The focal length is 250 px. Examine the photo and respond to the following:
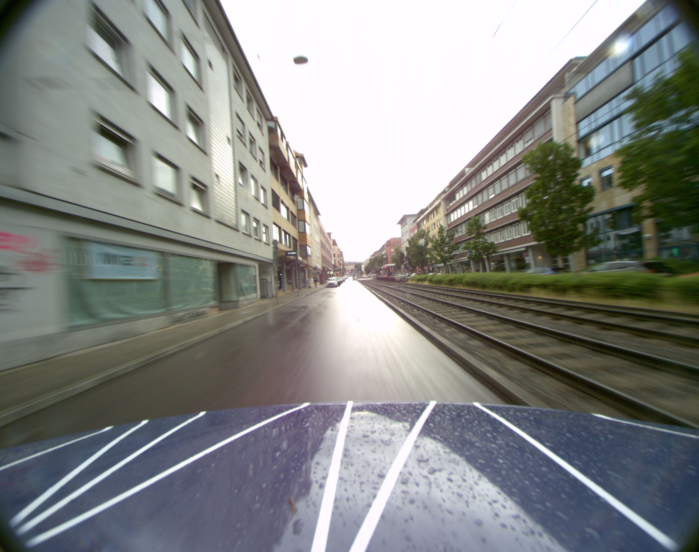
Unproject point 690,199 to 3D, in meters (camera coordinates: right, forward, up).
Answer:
(16.26, 11.76, 3.78)

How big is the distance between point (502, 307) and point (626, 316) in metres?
3.44

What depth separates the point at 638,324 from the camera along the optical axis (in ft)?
20.5

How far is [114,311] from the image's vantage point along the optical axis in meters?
6.40

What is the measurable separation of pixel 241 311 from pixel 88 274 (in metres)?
7.11

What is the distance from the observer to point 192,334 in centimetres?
747

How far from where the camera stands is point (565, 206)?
22.3 meters

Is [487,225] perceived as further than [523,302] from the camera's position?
Yes

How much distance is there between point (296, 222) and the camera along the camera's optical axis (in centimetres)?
3049

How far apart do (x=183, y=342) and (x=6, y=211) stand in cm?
394

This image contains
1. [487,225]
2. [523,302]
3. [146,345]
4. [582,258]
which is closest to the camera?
[146,345]

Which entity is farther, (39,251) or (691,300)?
(691,300)

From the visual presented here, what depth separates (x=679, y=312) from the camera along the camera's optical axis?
20.7ft

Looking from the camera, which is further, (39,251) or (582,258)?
(582,258)

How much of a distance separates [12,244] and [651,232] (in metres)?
29.1

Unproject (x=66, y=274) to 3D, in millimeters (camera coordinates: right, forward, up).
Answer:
(-6203, 5350, 90)

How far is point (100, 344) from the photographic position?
592cm

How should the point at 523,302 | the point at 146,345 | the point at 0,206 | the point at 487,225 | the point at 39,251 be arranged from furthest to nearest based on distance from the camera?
the point at 487,225 > the point at 523,302 > the point at 146,345 > the point at 39,251 > the point at 0,206

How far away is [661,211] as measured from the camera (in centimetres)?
1198

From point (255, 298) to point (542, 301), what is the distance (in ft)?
48.8

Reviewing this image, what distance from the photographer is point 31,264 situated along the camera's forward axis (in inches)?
187

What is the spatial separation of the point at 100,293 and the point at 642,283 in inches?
606

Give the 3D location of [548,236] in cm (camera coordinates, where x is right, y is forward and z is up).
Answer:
(1568, 1949, 336)
